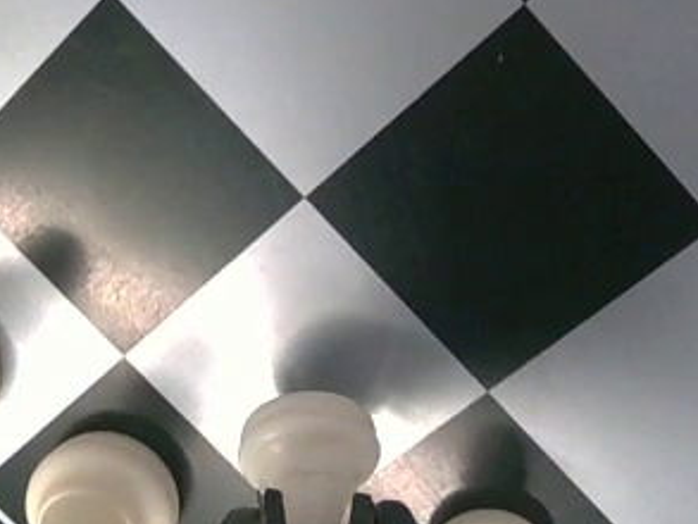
Q: Estimate depth: pixel (263, 136).
A: 0.104 metres
Q: From where this photo was taken, how far away is pixel (580, 46)?
A: 0.097 metres
Q: Could you tell me how far apart pixel (661, 487) and pixel (580, 46) really are?
A: 0.053 metres
Q: distance from pixel (263, 136) to pixel (260, 153)?
A: 0.002 metres
Q: How far from the camera would you say pixel (661, 487) is?
A: 0.113 metres
Q: How far from pixel (270, 229) is pixel (196, 472)?
A: 0.035 metres
